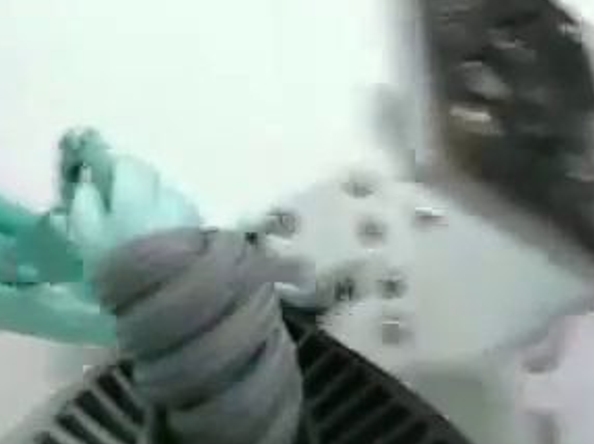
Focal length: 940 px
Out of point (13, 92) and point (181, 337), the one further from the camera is point (13, 92).
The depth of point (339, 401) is 11 centimeters.
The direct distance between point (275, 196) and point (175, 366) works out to 32 centimeters.
